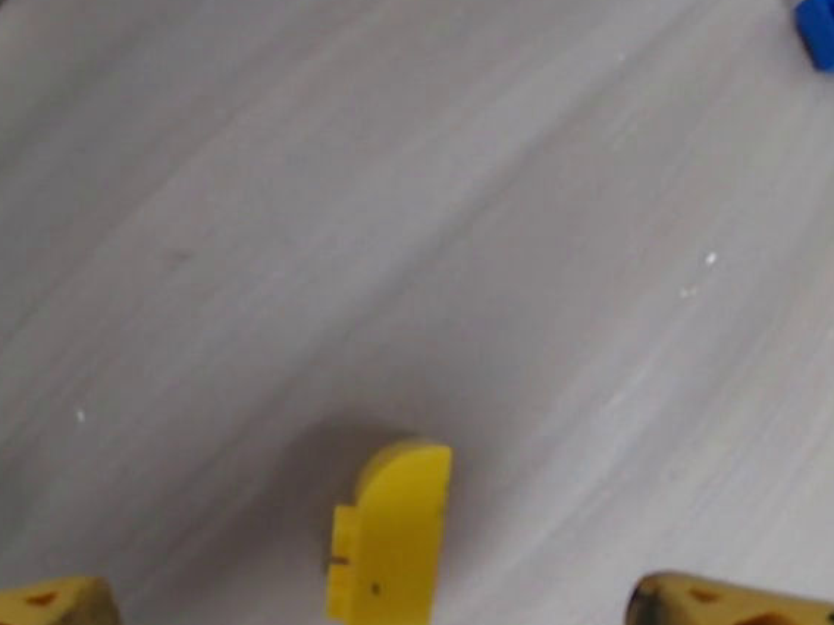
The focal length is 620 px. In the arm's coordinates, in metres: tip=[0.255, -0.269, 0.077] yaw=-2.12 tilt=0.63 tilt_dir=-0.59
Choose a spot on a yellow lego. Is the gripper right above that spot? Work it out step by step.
Yellow lego: at (386, 539)
Spot straight below the gripper: (365, 568)
Error right in the image ≈ 0.005 m
Error up in the image ≈ 0.007 m
Image right, in the arm's axes = (cos(yaw), sin(yaw)) = (cos(-2.12), sin(-2.12)) = (-0.522, -0.853)
Image up, in the arm's axes = (-sin(yaw), cos(yaw)) = (0.853, -0.522)
Move = error right * image right + error up * image up = 0.005 * (-0.522, -0.853) + 0.007 * (0.853, -0.522) = (0.003, -0.008) m
New position = tip + move = (0.255, -0.269) + (0.003, -0.008) = (0.258, -0.277) m
Length of the move = sqrt(0.003^2 + (-0.008)^2) = 0.009 m
Lined up (within 0.02 m)? 0.009 < 0.02, so yes
